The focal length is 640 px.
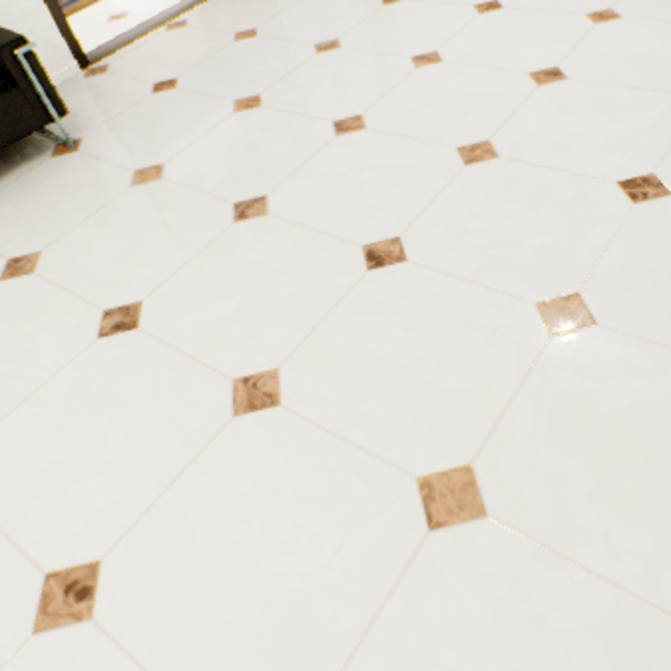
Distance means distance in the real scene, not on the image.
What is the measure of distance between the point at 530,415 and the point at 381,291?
2.45ft

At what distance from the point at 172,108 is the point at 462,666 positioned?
3.36 metres

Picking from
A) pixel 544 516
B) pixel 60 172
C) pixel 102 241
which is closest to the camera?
pixel 544 516

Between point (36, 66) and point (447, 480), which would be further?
point (36, 66)

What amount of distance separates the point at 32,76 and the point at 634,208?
3.05 metres

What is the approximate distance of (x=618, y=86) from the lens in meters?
2.91

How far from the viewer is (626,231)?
2.25 meters

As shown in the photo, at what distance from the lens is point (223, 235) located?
280 centimetres

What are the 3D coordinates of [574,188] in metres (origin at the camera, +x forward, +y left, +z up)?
(2.48, -0.98, 0.60)

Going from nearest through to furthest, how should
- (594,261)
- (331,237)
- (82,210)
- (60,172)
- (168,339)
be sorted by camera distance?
(594,261), (168,339), (331,237), (82,210), (60,172)

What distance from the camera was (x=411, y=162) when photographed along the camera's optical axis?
113 inches

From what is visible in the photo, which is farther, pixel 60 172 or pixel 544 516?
pixel 60 172

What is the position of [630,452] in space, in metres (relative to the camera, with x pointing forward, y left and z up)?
(1.70, -0.81, -0.32)

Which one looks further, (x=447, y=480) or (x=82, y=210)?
(x=82, y=210)

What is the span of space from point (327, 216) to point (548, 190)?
94 centimetres

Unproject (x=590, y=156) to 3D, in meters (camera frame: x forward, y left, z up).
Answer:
(2.60, -1.10, 0.77)

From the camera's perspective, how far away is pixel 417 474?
182 centimetres

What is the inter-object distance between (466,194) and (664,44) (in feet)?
5.09

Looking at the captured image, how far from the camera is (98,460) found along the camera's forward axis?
2135mm

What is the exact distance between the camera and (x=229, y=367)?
89.4 inches

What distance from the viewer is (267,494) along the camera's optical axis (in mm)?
1902

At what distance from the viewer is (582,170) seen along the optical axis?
2544 mm

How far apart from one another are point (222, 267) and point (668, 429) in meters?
1.76
